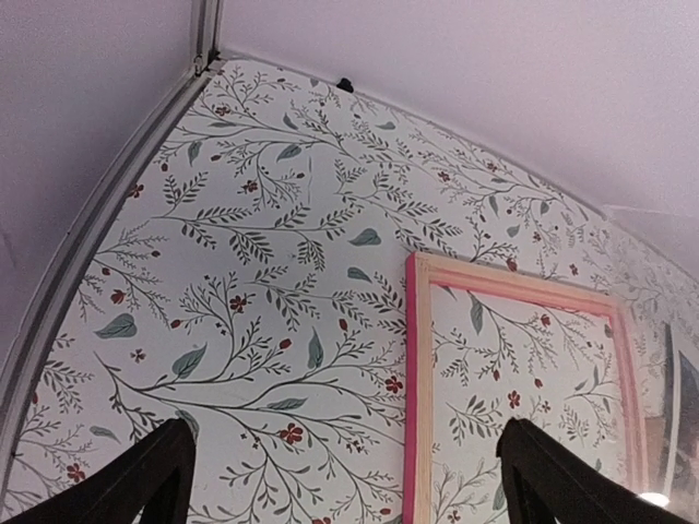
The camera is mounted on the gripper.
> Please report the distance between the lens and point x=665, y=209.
Roughly 48.6 centimeters.
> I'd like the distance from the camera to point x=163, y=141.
Roughly 32.8 centimeters.
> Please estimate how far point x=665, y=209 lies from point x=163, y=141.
Roughly 76.4 centimeters.
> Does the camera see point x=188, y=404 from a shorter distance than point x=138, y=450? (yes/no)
No.
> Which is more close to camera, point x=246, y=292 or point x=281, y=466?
Point x=281, y=466.
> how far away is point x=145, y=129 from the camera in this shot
Roughly 33.9 centimeters.
